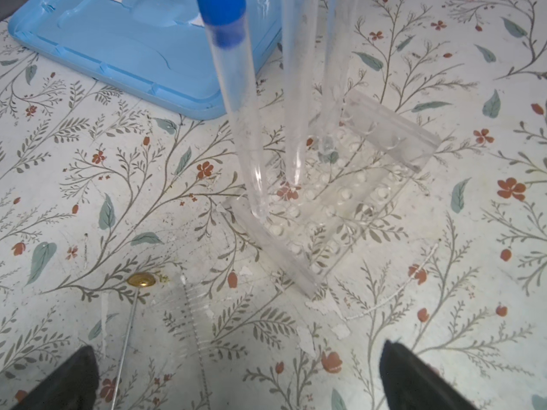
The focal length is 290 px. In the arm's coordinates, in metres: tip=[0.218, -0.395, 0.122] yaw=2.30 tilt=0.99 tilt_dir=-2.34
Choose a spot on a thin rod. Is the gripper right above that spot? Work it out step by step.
Thin rod: at (121, 362)
Spot straight below the gripper: (254, 368)
Gap right in the picture ≈ -0.089 m
Gap up in the picture ≈ 0.004 m
Picture right, in the arm's axes = (cos(yaw), sin(yaw)) = (cos(2.30), sin(2.30)) = (-0.666, 0.746)
Picture up, in the arm's axes = (-sin(yaw), cos(yaw)) = (-0.746, -0.666)
Move = gap right × picture right + gap up × picture up = -0.089 × (-0.666, 0.746) + 0.004 × (-0.746, -0.666) = (0.056, -0.069) m
Target = tip + move = (0.218, -0.395) + (0.056, -0.069) = (0.274, -0.464) m
Distance to move = √(0.056² + (-0.069)²) = 0.089 m
Lined up (within 0.02 m)? 0.089 ≥ 0.02, so no
